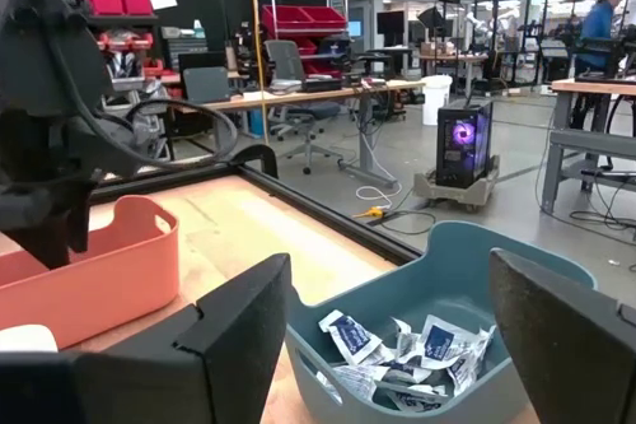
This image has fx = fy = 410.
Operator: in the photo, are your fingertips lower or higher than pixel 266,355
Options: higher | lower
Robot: higher
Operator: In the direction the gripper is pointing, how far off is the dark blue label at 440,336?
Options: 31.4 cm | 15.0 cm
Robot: 15.0 cm
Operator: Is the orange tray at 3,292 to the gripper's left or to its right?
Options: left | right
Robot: left
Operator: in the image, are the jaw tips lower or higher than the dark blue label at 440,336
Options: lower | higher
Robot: higher
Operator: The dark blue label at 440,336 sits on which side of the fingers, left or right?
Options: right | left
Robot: right
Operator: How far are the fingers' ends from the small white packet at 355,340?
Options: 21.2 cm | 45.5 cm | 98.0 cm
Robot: 21.2 cm
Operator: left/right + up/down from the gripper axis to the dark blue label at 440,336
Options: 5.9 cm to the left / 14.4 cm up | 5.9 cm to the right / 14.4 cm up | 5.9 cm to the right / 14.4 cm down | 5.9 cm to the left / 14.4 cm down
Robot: 5.9 cm to the right / 14.4 cm down
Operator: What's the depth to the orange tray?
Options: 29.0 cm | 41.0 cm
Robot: 29.0 cm
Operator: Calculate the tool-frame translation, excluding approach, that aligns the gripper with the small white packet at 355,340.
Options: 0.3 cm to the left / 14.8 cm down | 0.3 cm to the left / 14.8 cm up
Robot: 0.3 cm to the left / 14.8 cm down
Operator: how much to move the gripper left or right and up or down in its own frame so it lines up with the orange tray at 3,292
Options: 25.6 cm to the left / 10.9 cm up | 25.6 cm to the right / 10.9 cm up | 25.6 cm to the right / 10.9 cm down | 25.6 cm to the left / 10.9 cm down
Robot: 25.6 cm to the left / 10.9 cm down
